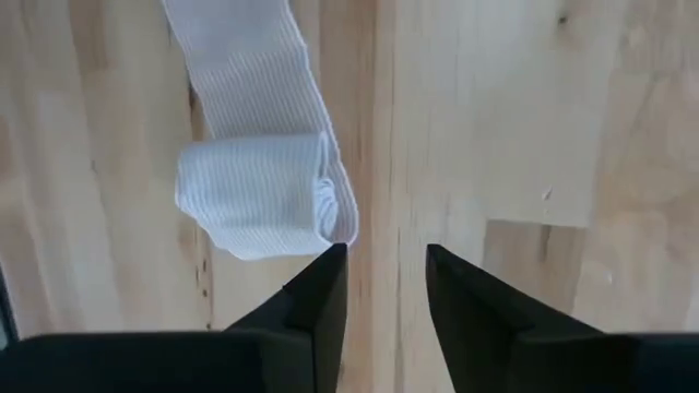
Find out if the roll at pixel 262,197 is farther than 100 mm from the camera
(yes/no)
yes

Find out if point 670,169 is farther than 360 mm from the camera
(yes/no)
no

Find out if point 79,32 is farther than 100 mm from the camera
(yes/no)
yes

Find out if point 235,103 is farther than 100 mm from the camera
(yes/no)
yes

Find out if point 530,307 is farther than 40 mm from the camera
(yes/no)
yes

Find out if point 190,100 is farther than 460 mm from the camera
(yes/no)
no

